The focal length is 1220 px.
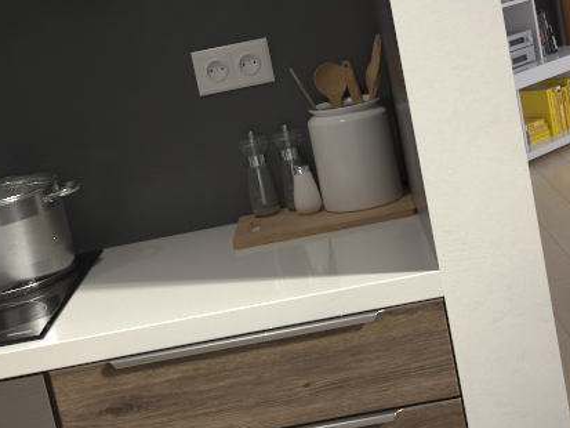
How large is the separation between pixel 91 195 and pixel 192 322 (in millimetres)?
655

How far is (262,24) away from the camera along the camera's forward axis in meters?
2.30

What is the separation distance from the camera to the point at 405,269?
1818mm

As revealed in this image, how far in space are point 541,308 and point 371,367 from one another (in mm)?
262

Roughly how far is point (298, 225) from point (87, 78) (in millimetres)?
508

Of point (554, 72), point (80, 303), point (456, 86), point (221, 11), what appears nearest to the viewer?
point (456, 86)

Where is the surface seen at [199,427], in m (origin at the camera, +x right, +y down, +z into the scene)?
(-0.13, 0.32, 1.84)

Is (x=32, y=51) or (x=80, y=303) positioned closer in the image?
(x=80, y=303)

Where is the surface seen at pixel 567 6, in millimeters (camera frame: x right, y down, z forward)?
(1659, -1219, 7171)

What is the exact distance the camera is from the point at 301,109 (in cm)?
234

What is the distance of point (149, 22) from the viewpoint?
231 cm

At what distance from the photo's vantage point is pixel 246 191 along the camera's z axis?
2.37 m

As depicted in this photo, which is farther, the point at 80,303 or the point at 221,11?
the point at 221,11

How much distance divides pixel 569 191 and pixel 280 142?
371cm

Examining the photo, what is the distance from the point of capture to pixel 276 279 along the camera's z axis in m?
1.91

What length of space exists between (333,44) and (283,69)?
0.11m

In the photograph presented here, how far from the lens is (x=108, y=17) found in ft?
7.56

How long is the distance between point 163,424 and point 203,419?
6cm

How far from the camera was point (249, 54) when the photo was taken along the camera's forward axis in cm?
231

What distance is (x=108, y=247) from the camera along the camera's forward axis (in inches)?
94.6

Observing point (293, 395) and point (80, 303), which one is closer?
point (293, 395)

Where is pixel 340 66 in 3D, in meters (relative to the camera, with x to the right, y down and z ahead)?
(0.10, -0.28, 2.31)

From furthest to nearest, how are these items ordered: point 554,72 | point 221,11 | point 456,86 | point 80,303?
1. point 554,72
2. point 221,11
3. point 80,303
4. point 456,86
